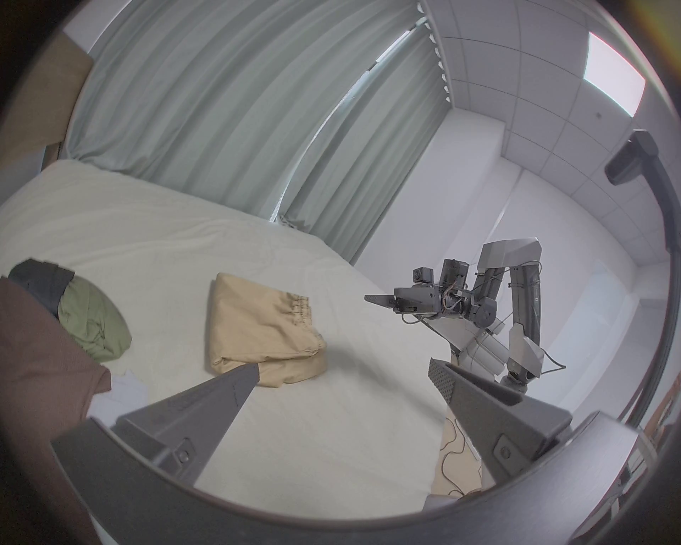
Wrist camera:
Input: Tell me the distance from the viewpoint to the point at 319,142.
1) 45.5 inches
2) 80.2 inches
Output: 1
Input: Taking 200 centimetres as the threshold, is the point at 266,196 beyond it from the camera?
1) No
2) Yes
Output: 1
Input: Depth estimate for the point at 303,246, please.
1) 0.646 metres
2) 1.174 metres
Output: 2
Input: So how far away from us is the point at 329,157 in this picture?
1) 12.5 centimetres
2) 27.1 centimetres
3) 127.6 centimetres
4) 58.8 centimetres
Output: 3
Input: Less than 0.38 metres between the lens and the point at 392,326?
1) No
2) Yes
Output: 1
